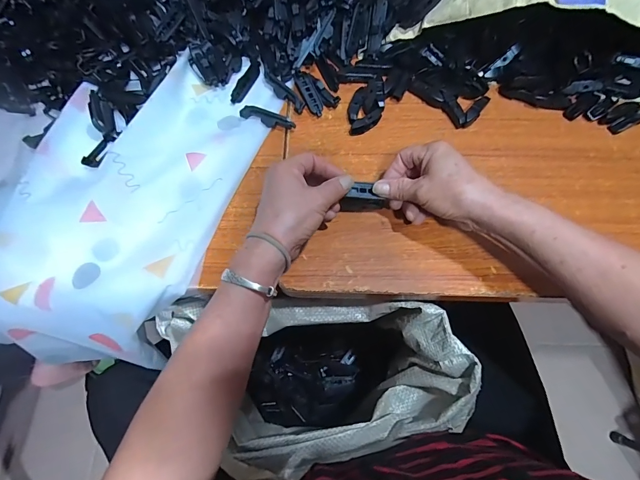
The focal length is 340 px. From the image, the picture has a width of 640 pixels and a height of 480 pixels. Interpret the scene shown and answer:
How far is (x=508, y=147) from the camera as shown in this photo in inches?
17.04

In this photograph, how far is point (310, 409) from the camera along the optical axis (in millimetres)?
642

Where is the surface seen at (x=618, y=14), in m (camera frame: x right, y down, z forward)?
(0.325, -0.245, 0.375)

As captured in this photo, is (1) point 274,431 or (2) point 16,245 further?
(1) point 274,431

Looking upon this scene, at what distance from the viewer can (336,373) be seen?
64.8cm

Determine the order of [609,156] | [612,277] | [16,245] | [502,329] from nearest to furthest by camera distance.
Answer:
1. [612,277]
2. [16,245]
3. [609,156]
4. [502,329]

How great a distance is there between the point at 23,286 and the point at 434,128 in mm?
523

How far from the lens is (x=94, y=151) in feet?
1.39

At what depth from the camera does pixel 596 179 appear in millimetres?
414

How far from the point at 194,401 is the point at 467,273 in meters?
0.30

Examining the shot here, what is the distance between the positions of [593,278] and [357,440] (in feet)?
0.99

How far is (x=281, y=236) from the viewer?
0.980 ft

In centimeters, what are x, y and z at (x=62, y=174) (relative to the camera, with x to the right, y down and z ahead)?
(-30.2, -7.6, 40.0)

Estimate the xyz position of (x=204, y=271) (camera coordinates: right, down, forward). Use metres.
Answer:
(-0.133, 0.037, 0.389)

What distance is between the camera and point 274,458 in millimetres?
387

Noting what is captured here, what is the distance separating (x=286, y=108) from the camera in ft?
1.52

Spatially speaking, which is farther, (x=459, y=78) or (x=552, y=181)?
(x=459, y=78)

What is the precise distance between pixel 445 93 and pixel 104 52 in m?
0.46

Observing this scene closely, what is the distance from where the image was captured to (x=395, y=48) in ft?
1.53

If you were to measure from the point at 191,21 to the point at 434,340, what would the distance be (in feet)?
1.74

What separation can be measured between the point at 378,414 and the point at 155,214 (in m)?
0.37

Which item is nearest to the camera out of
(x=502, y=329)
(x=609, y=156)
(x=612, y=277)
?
(x=612, y=277)
